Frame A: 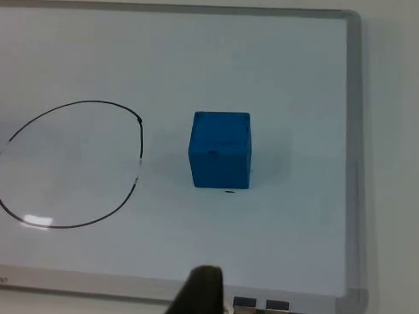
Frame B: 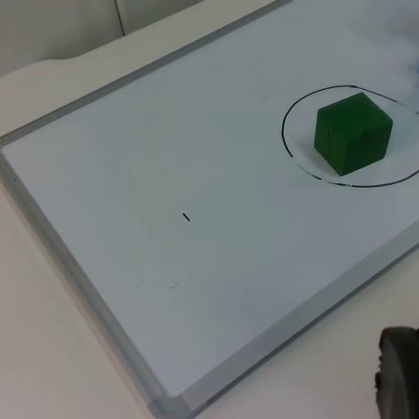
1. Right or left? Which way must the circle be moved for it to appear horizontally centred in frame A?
right
